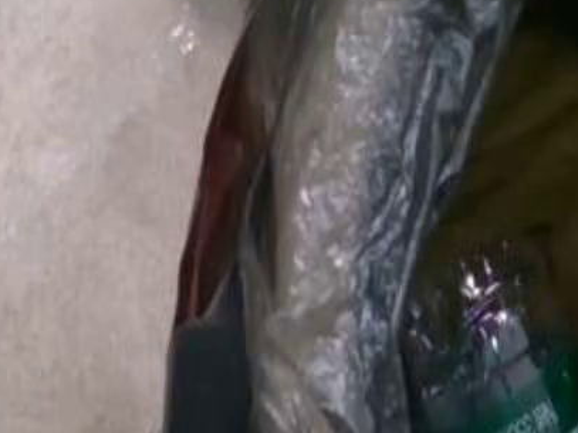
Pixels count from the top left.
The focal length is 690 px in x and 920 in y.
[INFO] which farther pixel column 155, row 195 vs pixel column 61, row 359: pixel column 155, row 195
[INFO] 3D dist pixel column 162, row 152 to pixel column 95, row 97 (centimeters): 9.3
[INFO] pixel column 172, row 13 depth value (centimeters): 77.1
